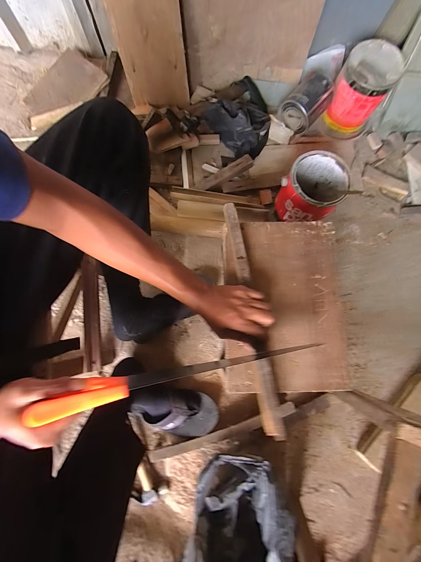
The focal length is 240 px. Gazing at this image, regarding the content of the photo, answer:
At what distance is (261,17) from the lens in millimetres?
629

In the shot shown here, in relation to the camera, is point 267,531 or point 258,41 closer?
point 267,531

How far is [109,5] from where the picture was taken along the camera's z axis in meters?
0.564

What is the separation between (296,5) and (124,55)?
47.1 cm

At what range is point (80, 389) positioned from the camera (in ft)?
0.922

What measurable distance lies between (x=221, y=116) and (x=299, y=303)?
1.874 ft

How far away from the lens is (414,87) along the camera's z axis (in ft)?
2.304

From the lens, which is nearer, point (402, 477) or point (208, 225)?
point (402, 477)

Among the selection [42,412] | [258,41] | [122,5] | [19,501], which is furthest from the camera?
[258,41]

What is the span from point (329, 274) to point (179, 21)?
2.361 ft

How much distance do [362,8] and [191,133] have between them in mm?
584

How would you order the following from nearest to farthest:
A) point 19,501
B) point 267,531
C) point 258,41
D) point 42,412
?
1. point 42,412
2. point 19,501
3. point 267,531
4. point 258,41

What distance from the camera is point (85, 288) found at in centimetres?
60.7

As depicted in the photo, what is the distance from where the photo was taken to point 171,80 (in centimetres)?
71.6

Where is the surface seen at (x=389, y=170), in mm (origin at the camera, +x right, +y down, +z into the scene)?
(571, -354, 761)

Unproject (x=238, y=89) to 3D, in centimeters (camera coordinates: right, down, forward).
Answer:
(8.8, -60.0, 74.8)

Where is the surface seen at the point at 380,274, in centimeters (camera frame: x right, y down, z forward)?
(49.8, -1.8, 70.1)

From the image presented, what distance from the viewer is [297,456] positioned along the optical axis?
1.947 feet

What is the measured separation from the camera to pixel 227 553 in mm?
519

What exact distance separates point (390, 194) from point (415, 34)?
0.409 meters

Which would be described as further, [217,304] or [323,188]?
[323,188]

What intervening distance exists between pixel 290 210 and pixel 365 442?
607 millimetres

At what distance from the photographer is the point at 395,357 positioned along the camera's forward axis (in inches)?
25.57
